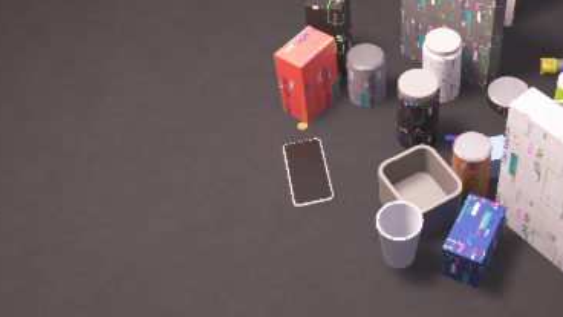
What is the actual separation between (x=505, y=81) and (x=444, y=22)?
171 millimetres

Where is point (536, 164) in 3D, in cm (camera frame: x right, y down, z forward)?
(38.4, 1.3, 110.3)

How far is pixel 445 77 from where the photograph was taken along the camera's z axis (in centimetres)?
141.2

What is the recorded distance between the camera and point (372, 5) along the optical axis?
168.9 cm

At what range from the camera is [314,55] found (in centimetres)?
138.0

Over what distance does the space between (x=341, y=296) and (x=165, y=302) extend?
27.4cm

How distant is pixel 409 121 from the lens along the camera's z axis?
1.339 m

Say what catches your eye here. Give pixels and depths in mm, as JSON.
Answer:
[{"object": "box", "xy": [455, 2], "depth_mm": 1372}, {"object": "jar", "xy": [444, 60], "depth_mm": 1378}, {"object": "can", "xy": [505, 94], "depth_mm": 1419}]

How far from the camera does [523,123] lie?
42.24 inches

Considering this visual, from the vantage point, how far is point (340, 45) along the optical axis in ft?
4.807

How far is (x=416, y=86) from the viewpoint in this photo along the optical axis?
130.3 centimetres

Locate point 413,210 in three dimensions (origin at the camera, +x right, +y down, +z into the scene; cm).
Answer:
(21.3, 8.4, 120.6)

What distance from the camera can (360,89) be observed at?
1448 millimetres
